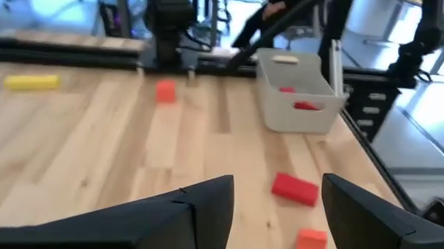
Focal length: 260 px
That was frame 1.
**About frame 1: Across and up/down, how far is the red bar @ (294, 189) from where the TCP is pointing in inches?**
1.7 inches to the right and 4.9 inches down.

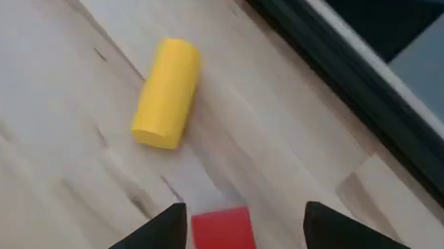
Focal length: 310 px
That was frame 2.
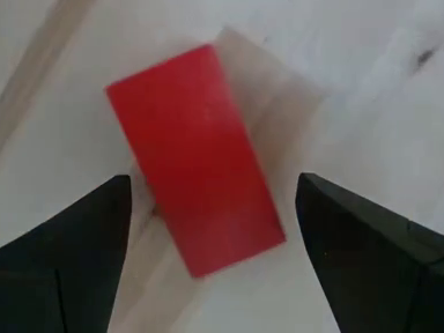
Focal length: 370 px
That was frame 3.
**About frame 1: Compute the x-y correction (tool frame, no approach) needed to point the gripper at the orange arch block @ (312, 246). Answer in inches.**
2.1 inches to the right and 5.8 inches down.

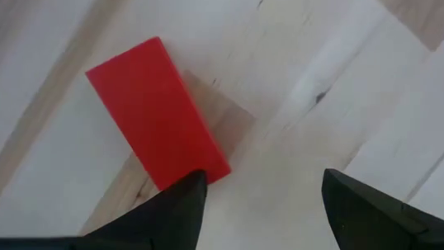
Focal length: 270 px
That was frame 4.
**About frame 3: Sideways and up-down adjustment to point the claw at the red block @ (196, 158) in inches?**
0.3 inches to the left and 0.6 inches up.

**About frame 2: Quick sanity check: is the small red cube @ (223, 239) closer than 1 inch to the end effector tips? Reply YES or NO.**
NO.

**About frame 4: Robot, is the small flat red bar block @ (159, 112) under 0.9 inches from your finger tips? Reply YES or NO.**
NO.

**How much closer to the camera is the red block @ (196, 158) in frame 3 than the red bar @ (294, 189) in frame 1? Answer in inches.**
9.9 inches.

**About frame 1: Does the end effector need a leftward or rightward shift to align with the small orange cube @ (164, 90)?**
Left.

